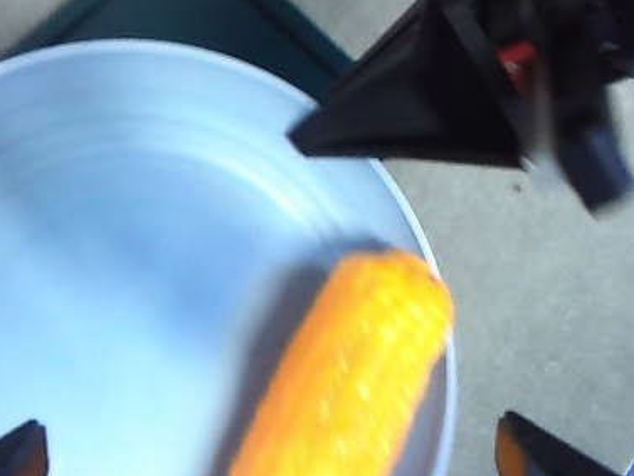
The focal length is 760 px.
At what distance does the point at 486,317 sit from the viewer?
1.278 ft

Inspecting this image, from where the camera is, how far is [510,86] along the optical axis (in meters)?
0.221

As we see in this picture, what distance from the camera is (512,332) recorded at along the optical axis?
1.282 ft

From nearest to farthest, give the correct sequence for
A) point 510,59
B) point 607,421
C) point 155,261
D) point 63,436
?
point 510,59
point 63,436
point 155,261
point 607,421

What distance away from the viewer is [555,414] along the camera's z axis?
38.5 centimetres

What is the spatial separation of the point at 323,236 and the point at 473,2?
0.377 feet

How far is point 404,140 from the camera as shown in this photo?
240mm

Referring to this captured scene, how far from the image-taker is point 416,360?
248mm

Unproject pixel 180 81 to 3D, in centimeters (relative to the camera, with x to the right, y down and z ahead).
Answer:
(-4.6, -5.3, 26.0)

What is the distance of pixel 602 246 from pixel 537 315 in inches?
2.21

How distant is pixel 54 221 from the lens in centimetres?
26.8

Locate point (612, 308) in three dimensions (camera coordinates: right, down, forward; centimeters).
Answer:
(15.4, 3.7, 40.8)

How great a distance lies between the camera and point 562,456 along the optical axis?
0.105m

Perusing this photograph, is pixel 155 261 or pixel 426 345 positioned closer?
pixel 426 345

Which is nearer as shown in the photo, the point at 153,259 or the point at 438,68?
the point at 438,68

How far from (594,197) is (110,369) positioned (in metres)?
0.160

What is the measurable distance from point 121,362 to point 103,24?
193mm

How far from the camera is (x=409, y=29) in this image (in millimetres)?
236

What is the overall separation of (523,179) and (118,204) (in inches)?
9.06

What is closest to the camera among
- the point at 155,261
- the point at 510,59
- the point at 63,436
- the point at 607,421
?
the point at 510,59

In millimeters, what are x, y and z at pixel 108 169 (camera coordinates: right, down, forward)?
(-76, -25, 275)

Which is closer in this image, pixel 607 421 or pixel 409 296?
pixel 409 296

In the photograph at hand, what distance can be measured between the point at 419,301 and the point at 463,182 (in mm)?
169
